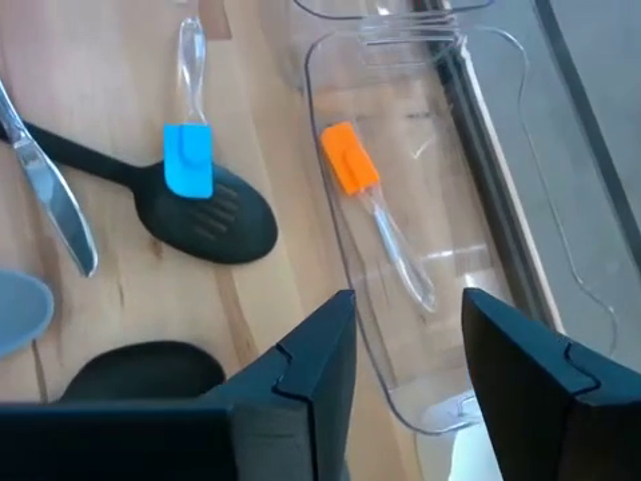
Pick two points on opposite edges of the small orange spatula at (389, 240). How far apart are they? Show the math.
Physical size: about 17.3 cm
Opposite edges: (333, 126), (424, 309)
Size in pixels = sqrt((424 - 333)^2 + (309 - 126)^2) = 204 px
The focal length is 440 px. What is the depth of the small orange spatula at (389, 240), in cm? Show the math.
Depth = focal length * physical size / size in pixels = 440 * 17.3 / 204 = 37.3 cm
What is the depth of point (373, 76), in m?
0.403
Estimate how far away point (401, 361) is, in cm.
34.9
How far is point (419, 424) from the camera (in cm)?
34.0
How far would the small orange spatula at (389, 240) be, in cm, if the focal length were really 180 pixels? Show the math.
Depth = focal length * physical size / size in pixels = 180 * 17.3 / 204 = 15.3 cm
